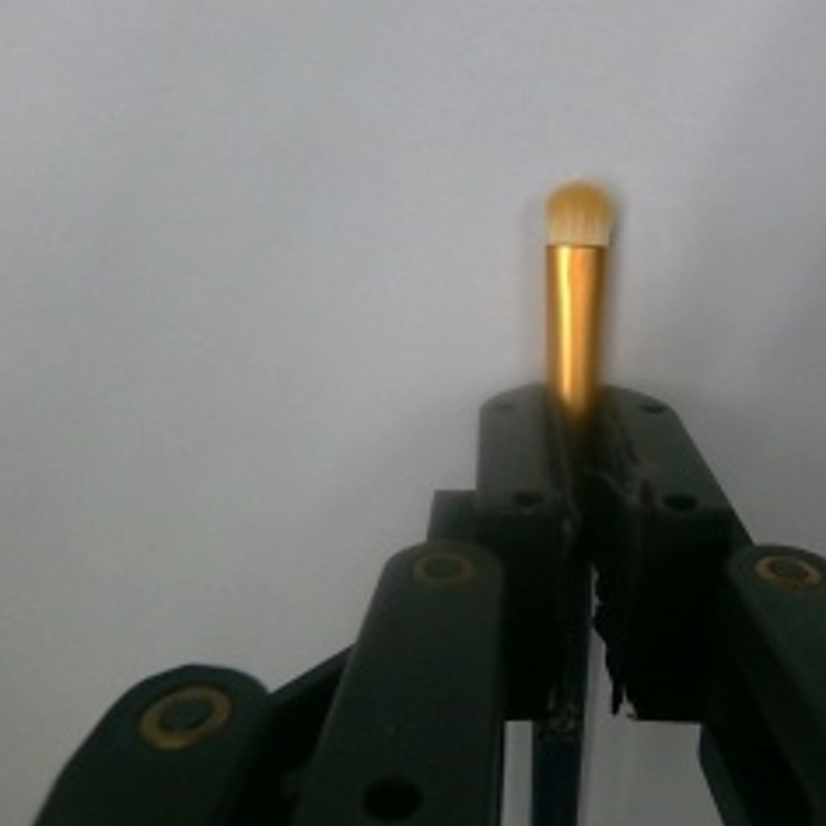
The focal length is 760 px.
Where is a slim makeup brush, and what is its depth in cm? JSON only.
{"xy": [582, 218], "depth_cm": 10.1}
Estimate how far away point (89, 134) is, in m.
0.104
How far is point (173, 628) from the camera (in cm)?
11.6
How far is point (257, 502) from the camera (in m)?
0.113
